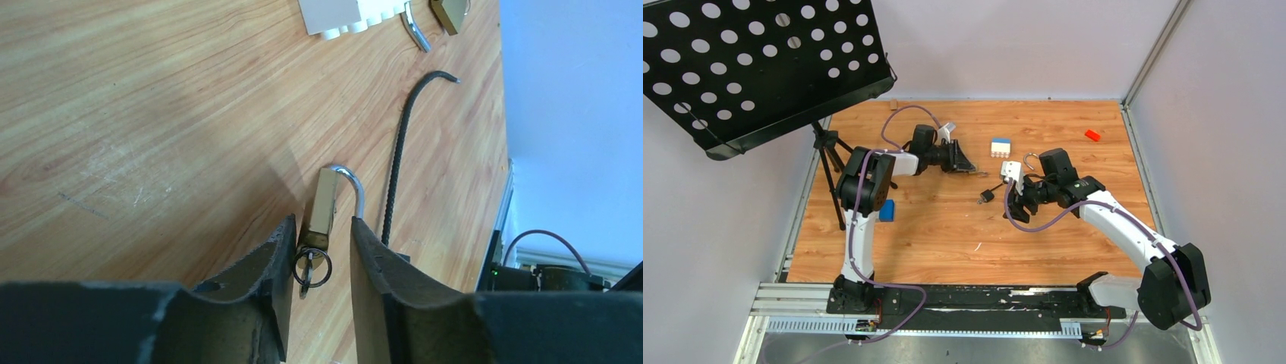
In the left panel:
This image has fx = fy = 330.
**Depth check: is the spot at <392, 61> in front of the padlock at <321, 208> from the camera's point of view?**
no

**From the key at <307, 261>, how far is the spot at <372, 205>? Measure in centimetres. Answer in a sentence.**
Measured in 3D, the distance from the key at <307, 261> to the spot at <372, 205> is 9.7 cm.

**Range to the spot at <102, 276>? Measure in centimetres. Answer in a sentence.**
The spot at <102, 276> is at a depth of 9.7 cm.

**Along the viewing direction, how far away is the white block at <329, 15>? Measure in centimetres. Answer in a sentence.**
The white block at <329, 15> sits 15.2 cm from the camera.

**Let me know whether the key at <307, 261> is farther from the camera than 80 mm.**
yes

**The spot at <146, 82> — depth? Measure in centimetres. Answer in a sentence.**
From where the picture was taken, the spot at <146, 82> is about 10.4 cm away.

